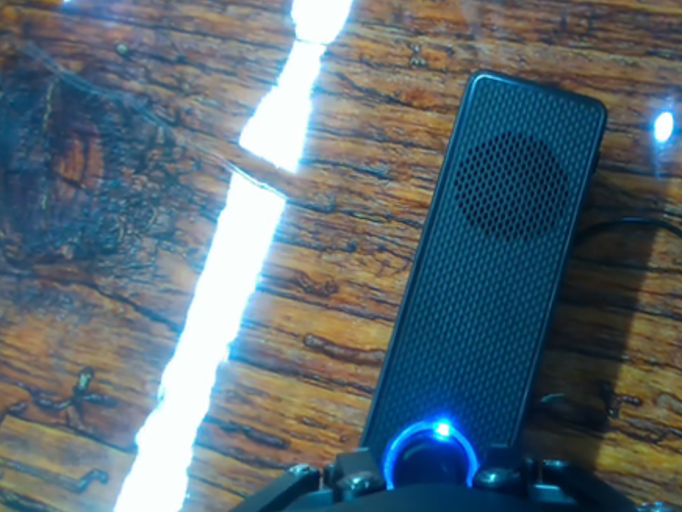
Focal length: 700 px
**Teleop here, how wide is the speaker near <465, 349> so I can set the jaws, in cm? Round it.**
6

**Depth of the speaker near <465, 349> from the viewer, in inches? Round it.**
11

